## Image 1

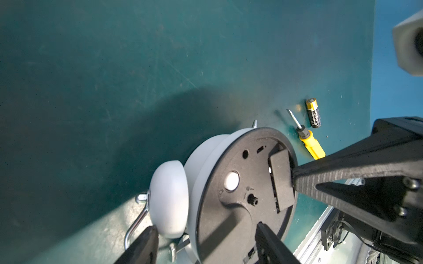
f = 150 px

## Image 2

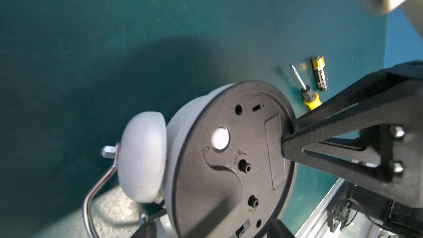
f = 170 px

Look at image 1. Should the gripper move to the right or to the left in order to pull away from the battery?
left
